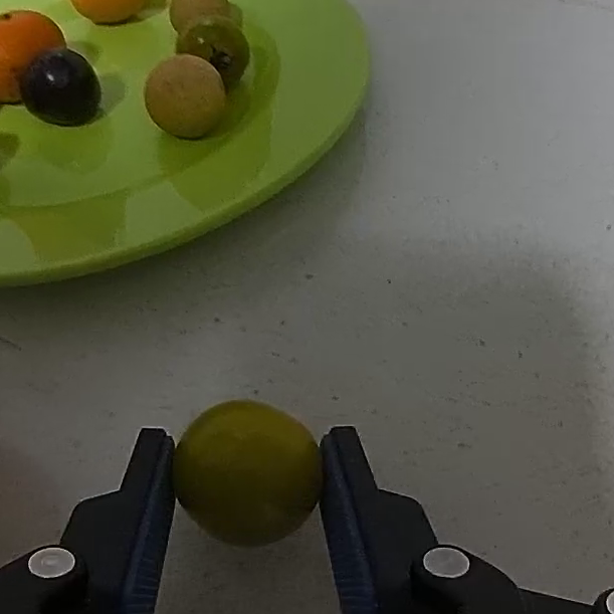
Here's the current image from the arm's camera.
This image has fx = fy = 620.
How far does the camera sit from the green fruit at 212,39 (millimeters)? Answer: From where the picture was taken, the green fruit at 212,39 is about 211 mm away.
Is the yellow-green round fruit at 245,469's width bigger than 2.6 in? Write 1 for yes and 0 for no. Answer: 0
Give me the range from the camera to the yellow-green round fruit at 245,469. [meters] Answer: The yellow-green round fruit at 245,469 has a depth from the camera of 0.106 m.
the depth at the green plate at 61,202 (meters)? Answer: The green plate at 61,202 appears at a camera distance of 0.195 m.
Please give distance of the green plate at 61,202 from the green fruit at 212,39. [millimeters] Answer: As the crow flies, the green plate at 61,202 to the green fruit at 212,39 is 79 mm.
